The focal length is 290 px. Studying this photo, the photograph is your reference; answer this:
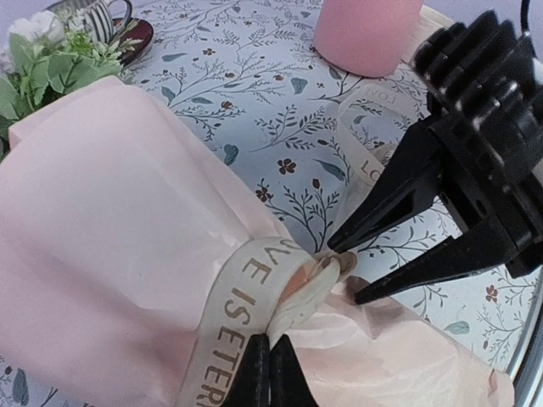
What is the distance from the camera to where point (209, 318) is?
9.8cm

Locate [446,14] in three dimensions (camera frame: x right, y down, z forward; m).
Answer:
(0.409, -0.426, 0.484)

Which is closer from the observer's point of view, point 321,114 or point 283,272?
point 283,272

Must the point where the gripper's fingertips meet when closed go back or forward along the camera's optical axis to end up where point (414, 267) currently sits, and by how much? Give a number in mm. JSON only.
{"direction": "forward", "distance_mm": 21}

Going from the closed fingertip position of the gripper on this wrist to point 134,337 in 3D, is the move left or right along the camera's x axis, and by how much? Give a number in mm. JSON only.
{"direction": "left", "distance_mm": 58}

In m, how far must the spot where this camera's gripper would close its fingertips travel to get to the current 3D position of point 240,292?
0.02

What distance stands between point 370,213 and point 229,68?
0.26 metres

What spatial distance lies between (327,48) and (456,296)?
31.0 cm

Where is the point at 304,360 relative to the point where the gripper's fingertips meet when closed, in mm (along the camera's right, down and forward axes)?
(15, 20, 20)

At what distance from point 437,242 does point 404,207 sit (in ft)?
0.34

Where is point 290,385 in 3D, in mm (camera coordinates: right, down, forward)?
(5, 46, 62)

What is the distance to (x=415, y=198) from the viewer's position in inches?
5.63

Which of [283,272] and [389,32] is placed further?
[389,32]

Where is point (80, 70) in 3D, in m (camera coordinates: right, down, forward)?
(-0.134, -0.092, 0.162)

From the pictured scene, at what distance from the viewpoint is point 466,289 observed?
0.20 metres

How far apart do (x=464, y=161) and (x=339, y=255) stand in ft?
0.27

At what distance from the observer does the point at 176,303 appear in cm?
9.8

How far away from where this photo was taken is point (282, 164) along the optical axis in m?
0.25

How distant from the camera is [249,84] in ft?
0.98

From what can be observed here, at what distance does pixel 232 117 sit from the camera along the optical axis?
0.886 feet

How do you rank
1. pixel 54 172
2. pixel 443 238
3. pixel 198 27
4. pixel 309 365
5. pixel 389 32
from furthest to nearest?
pixel 198 27
pixel 389 32
pixel 443 238
pixel 309 365
pixel 54 172

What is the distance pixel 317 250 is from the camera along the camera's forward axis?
20.9 cm

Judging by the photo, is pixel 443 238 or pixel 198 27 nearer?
pixel 443 238

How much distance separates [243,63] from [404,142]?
0.26m

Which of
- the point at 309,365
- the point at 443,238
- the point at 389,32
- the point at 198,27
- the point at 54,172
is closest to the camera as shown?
the point at 54,172

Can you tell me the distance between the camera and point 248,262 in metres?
0.10

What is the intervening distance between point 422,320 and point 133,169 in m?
0.16
